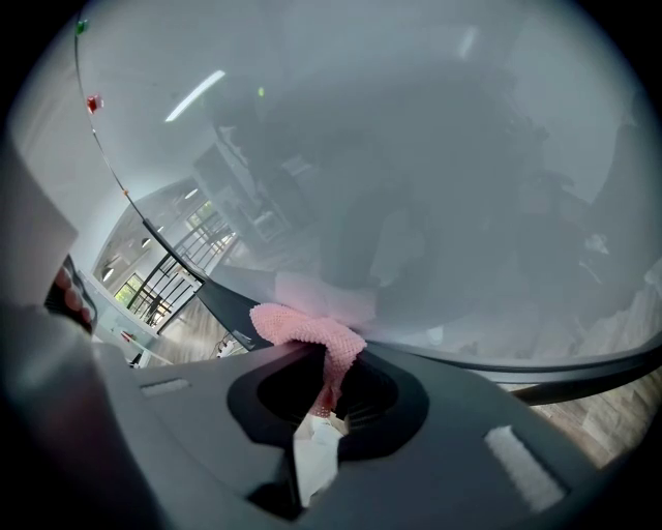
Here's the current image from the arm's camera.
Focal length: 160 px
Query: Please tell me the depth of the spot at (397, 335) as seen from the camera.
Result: 3.8 inches
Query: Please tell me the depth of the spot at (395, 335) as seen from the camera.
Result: 3.8 inches
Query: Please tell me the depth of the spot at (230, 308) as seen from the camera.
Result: 8.1 inches
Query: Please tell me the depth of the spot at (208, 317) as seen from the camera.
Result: 74.5 inches
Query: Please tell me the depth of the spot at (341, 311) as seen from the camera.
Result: 4.1 inches
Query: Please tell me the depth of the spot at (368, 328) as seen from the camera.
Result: 4.0 inches
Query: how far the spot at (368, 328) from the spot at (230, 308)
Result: 8.3 inches
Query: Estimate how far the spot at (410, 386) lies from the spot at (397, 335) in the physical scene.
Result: 1.8 inches
